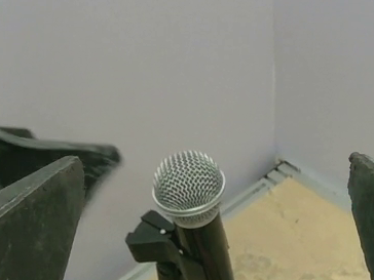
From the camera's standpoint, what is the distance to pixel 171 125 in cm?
70.8

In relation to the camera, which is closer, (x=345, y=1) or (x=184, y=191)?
(x=184, y=191)

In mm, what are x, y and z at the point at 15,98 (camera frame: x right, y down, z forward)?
(-202, -50, 539)

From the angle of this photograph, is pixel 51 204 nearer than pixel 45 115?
Yes

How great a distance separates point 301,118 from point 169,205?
0.542 metres

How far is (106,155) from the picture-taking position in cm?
26.2

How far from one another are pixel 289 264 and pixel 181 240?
40.2cm

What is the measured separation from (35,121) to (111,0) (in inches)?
7.02

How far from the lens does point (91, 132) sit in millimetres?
626

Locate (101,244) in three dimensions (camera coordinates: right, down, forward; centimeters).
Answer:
(-13.3, 16.3, 72.1)

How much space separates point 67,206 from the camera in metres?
0.128

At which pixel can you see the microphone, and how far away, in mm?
(206, 248), 339 mm

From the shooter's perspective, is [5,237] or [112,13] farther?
[112,13]

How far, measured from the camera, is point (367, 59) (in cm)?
61.8

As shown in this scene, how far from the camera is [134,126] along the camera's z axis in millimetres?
663

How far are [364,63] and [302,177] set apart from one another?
29.9 centimetres

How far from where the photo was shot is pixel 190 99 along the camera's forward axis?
2.317 ft

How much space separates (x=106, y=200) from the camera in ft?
2.274
